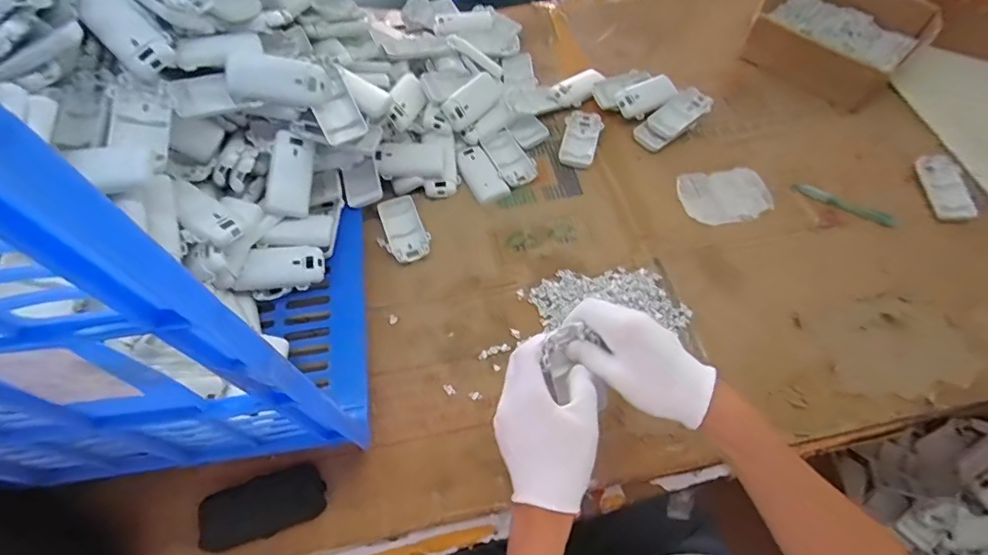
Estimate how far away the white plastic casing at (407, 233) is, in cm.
61.8
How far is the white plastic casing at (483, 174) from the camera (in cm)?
66.0
